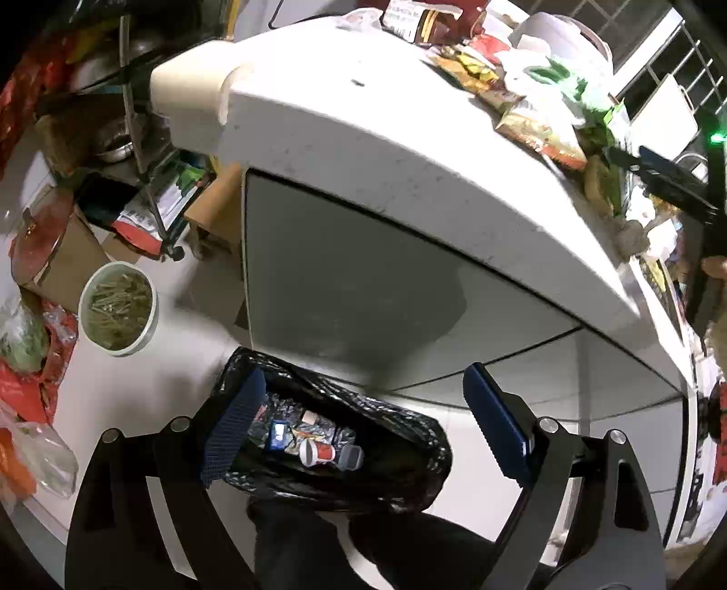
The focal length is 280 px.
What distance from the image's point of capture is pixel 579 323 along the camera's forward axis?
9.69 inches

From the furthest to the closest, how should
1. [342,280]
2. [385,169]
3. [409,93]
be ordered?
[342,280], [409,93], [385,169]

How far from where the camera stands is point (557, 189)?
0.175 meters

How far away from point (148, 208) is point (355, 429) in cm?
88.3

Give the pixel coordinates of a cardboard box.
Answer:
[64,254]

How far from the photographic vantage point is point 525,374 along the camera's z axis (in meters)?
0.440

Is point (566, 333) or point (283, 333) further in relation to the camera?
point (283, 333)

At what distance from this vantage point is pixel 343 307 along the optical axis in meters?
0.335

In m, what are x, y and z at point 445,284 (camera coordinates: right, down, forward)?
(0.071, -0.009, 0.244)

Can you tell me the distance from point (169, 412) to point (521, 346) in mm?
843

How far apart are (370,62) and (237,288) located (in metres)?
0.789

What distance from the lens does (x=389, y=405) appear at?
0.450m

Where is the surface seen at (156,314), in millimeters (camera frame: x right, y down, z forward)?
(-613, 58, 654)

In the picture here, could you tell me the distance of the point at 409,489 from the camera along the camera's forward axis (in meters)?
0.430

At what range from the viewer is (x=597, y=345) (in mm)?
286

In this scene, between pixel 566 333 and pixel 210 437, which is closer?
pixel 210 437

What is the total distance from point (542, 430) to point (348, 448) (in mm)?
710

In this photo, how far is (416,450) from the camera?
0.482m

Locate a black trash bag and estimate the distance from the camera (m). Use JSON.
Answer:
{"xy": [409, 435], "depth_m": 0.430}
